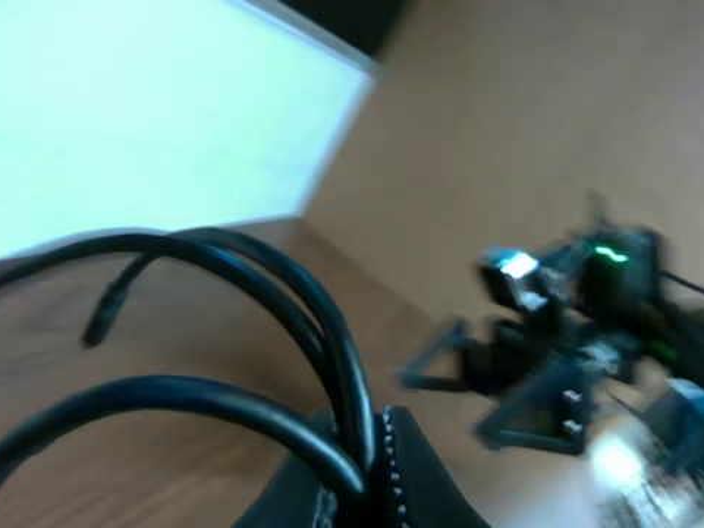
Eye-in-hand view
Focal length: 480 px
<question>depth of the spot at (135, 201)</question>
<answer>About 65.3 cm.</answer>
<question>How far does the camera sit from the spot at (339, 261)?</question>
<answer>About 104.3 cm.</answer>
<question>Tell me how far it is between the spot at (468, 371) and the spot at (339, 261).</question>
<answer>About 66.1 cm.</answer>
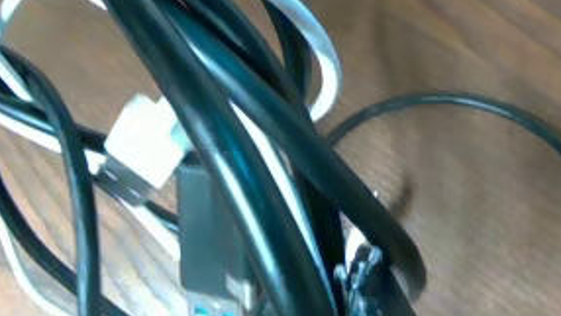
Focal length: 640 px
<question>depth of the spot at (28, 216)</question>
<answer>About 31.5 cm.</answer>
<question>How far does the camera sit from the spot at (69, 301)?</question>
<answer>About 29.5 cm.</answer>
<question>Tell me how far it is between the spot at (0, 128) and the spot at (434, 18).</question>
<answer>About 22.8 cm.</answer>
